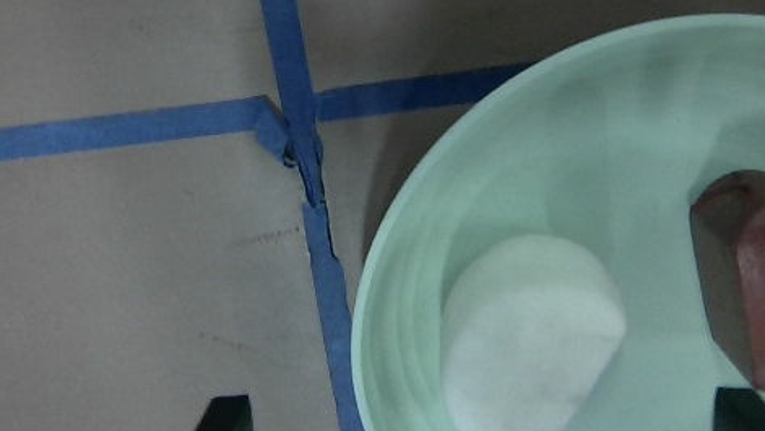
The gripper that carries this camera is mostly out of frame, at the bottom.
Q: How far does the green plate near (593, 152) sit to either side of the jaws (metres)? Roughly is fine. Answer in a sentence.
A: Compared with the fingertips, the green plate near (593, 152) sits off to the side by 0.04 metres right.
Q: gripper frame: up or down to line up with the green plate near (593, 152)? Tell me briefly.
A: It's up in the gripper's frame.
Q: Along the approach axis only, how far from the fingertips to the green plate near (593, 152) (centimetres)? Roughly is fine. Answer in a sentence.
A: Counting only the direction the gripper points, the green plate near (593, 152) is ahead of the jaw tips by 7 centimetres.
